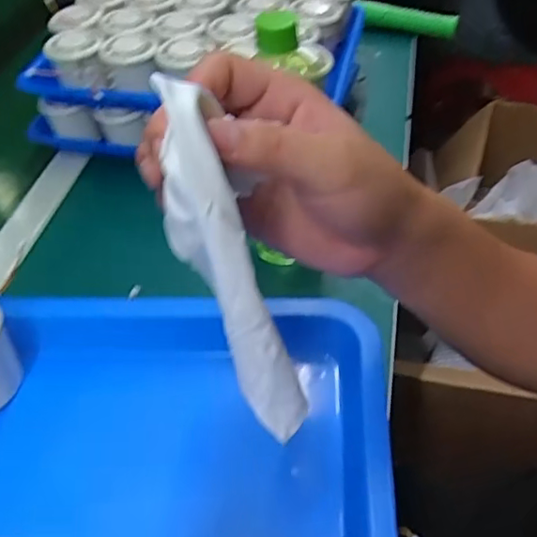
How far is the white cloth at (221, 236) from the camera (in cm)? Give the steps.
Endpoints: (170, 77), (277, 439)
Physical size ≈ 15.5 cm
Apparent size = √((277 − 170)² + (439 − 77)²) = 377 px
Focal length ≈ 590 px
Depth = focal length × physical size ÷ apparent size = 590 × 15.5 ÷ 377 = 24.3 cm
